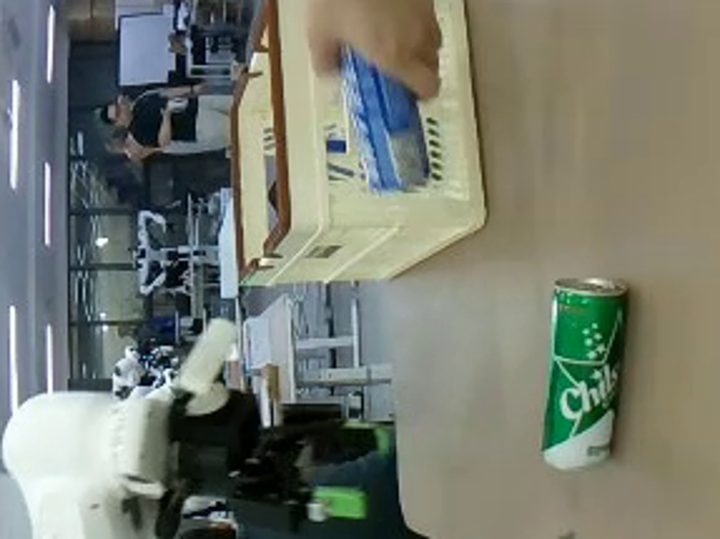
Work out how far the basket near 382,216 is from the camera's viewpoint.
Answer:
86 cm
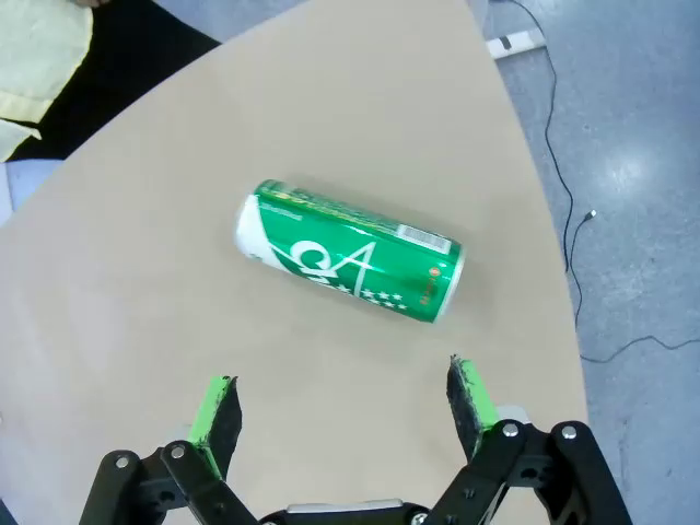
Work out how far the worktop near 143,329 is from the camera's viewpoint.
Answer:
33 cm
